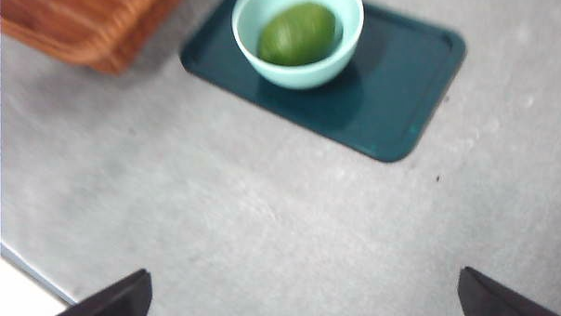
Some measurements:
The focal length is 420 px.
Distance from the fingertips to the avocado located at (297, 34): 306 millimetres.
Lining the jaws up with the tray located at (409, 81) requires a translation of 103 millimetres right and 14 millimetres up.
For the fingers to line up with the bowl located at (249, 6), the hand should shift 52 millimetres left.
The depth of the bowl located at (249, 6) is 395 millimetres.
